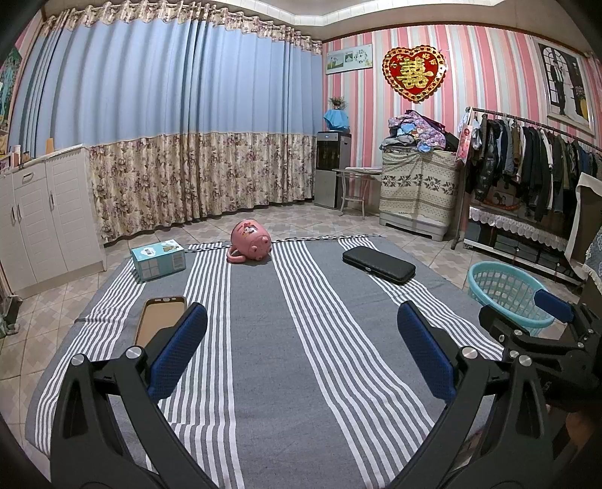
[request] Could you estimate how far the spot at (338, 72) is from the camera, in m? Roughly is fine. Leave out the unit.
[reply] 2.7
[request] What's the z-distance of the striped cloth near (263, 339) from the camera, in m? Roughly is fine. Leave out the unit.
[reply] 0.3
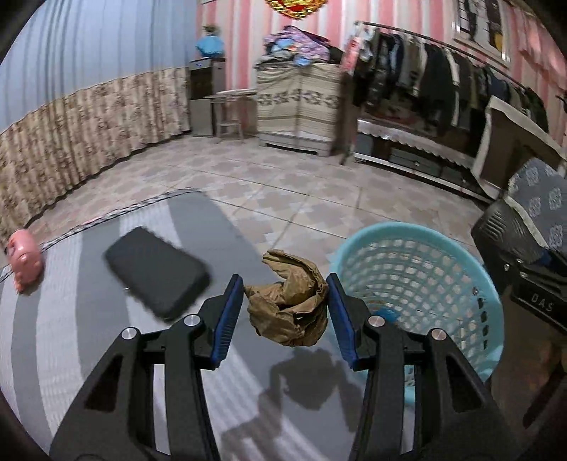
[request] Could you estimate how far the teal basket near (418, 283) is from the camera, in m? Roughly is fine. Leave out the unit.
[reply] 0.3
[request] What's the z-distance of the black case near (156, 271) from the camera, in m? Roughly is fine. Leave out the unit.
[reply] 0.2
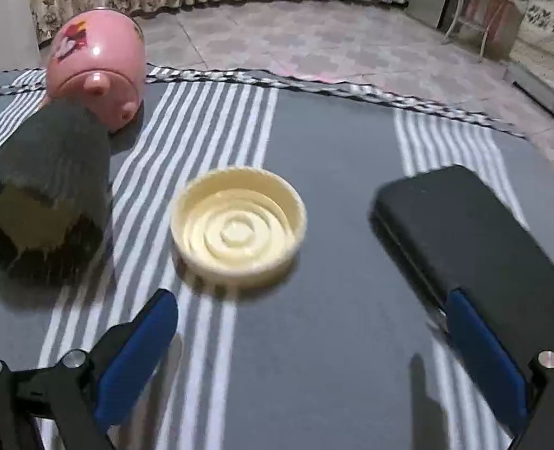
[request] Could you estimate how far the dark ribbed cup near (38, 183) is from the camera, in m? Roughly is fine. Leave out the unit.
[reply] 0.1
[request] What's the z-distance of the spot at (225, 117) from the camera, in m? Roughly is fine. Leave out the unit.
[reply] 0.2
